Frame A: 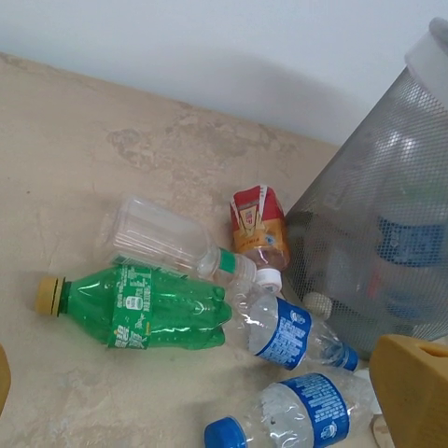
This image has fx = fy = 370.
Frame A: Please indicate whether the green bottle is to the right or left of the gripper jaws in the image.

Left

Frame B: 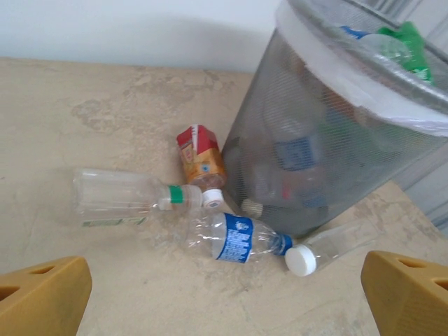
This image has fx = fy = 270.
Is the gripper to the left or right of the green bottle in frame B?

Left

